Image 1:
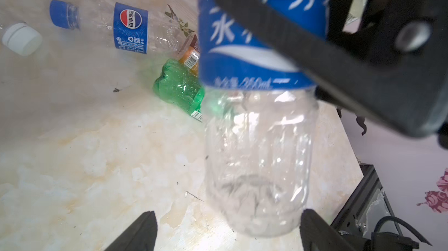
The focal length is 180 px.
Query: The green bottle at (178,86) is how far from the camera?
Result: Approximately 0.271 metres.
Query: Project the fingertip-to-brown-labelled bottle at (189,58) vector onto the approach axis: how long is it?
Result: Approximately 0.234 metres.
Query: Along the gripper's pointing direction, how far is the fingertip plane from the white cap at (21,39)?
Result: Approximately 0.163 metres.
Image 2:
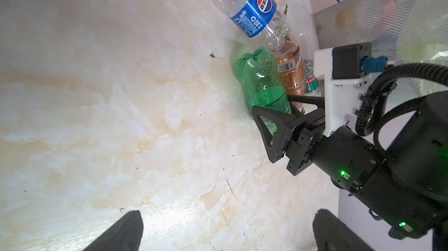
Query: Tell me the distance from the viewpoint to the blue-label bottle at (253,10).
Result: Approximately 0.244 metres.
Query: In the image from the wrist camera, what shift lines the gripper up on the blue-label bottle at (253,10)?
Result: Right 0.039 metres / up 0.098 metres.
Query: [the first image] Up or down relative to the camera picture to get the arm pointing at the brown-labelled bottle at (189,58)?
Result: Up.
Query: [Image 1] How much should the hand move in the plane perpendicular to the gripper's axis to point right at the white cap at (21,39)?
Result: Left 0.229 metres / up 0.070 metres.
